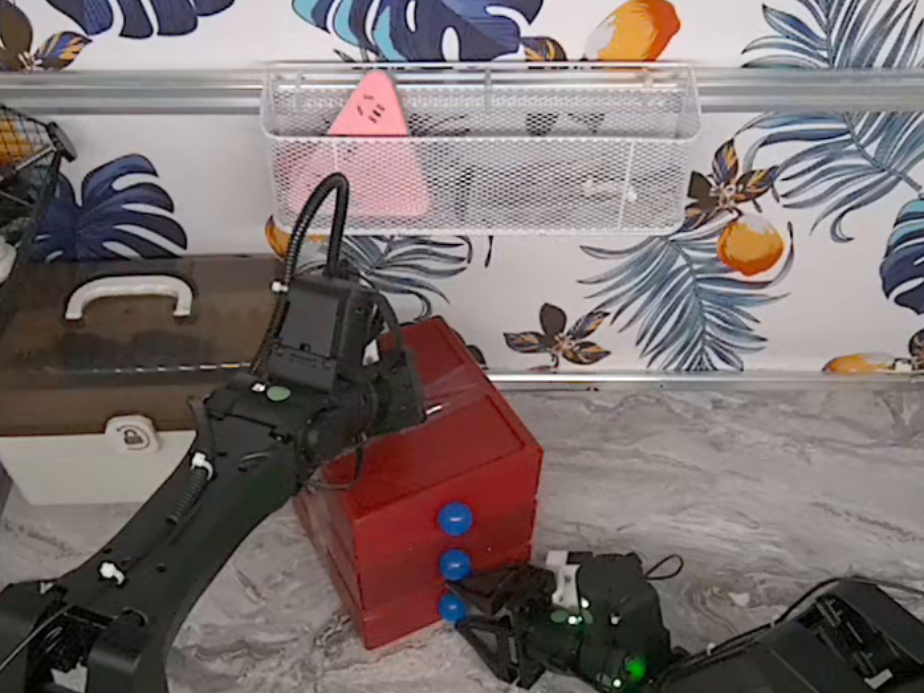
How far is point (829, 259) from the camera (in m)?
1.131
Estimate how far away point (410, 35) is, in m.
0.929
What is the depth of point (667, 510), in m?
1.118
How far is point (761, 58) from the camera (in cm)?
94.2
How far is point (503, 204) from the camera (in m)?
0.915
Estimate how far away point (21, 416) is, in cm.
99.7
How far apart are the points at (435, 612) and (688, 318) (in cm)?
50.8
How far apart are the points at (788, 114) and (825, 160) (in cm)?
7.4
